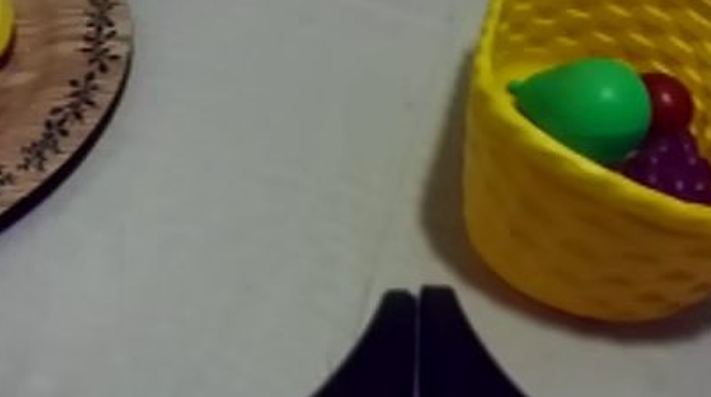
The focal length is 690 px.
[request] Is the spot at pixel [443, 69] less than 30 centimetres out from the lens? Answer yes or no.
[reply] no
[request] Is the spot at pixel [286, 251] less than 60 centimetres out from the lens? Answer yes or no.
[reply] yes
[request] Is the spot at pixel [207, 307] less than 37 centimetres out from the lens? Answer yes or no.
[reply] yes
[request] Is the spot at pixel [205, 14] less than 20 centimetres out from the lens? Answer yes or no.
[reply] no
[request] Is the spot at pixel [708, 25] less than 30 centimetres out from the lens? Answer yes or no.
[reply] no
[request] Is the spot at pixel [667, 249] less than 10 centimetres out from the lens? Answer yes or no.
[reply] no
